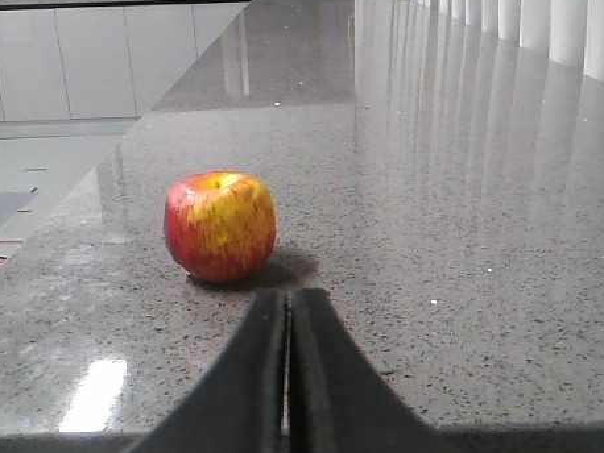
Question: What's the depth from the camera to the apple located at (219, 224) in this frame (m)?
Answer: 0.393 meters

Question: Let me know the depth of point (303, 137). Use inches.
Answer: 29.3 inches

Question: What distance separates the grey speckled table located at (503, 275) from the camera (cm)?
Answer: 42.0 centimeters

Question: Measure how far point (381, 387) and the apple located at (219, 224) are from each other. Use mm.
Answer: 311 millimeters

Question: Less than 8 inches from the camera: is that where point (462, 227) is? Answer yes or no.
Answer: No

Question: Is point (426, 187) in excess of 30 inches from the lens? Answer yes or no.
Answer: No

